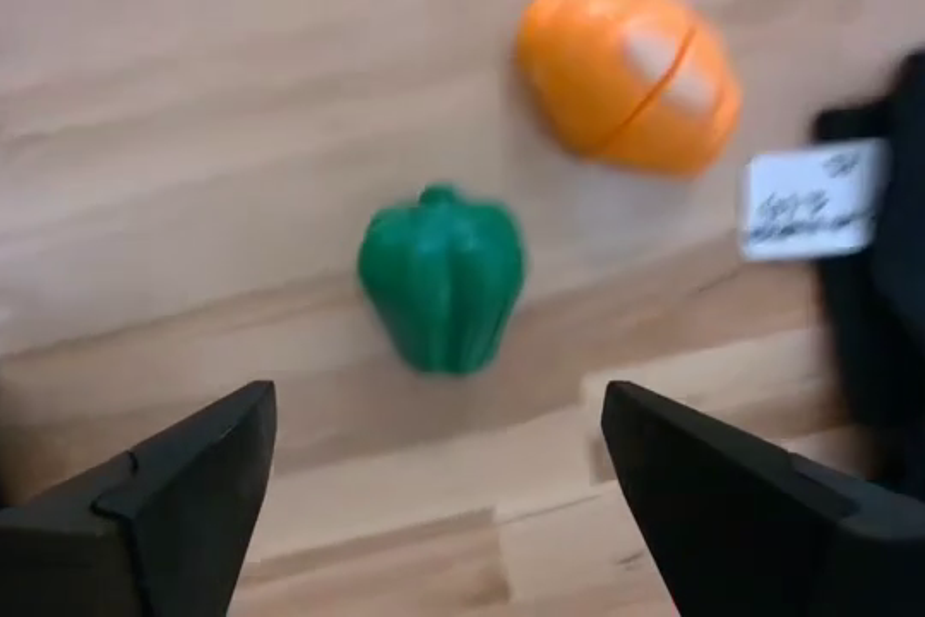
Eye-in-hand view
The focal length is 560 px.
- An arrow in the image starts at the green pepper at (442,295) and ends at the orange fruit at (629,81). Ignoring vertical movement, which way does it point, right or left? Format: JSON
- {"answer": "right"}
- Which way should I push the green pepper at (442,295) to get it closer to the orange fruit at (629,81): right or left, from the camera's view? Format: JSON
- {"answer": "right"}
